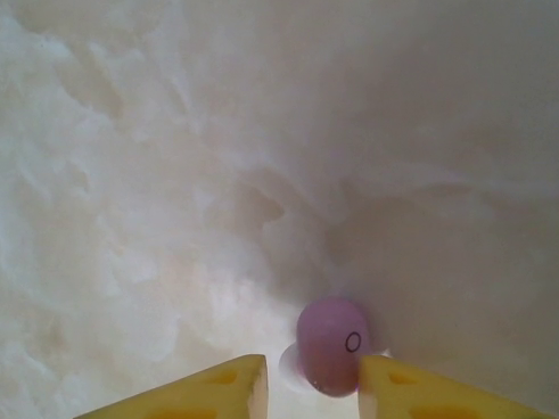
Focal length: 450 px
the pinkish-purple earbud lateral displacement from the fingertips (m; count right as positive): +0.004
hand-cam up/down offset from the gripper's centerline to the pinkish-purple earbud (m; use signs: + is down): -0.006
